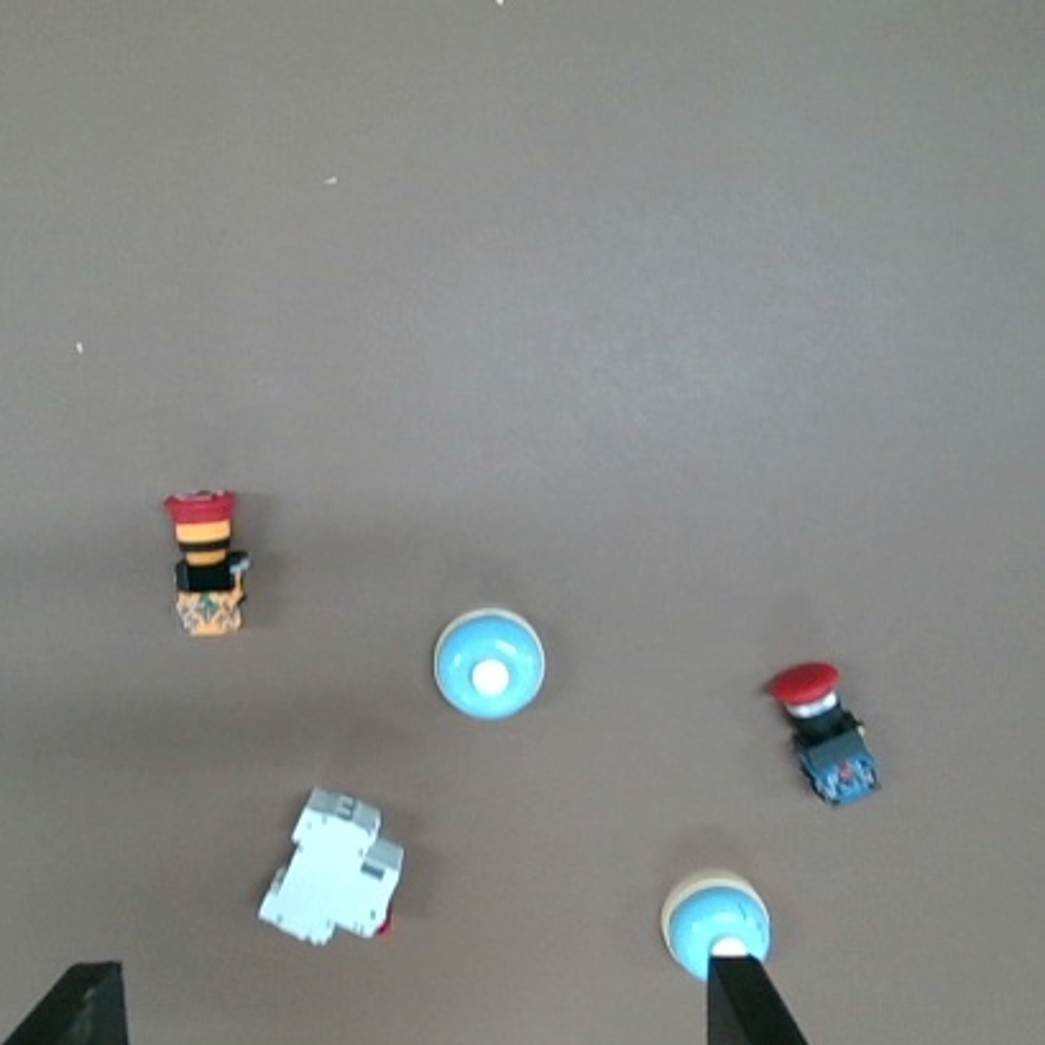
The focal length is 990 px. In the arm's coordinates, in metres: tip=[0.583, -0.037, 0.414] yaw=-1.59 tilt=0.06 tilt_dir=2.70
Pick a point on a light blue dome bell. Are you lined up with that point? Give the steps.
Light blue dome bell: pixel (489, 652)
Spot straight below the gripper: (470, 600)
Gap right in the image ≈ 0.009 m
Gap up in the image ≈ -0.025 m
Image right, in the arm's axes = (cos(yaw), sin(yaw)) = (cos(-1.59), sin(-1.59)) = (-0.019, -1.000)
Image up, in the arm's axes = (-sin(yaw), cos(yaw)) = (1.000, -0.019)
Move = gap right * image right + gap up * image up = 0.009 * (-0.019, -1.000) + (-0.025) * (1.000, -0.019) = (-0.025, -0.009) m
New position = tip + move = (0.583, -0.037) + (-0.025, -0.009) = (0.558, -0.046) m
Length of the move = sqrt((-0.025)^2 + (-0.009)^2) = 0.027 m
Lined up (within 0.02 m)? 0.027 >= 0.02, so no
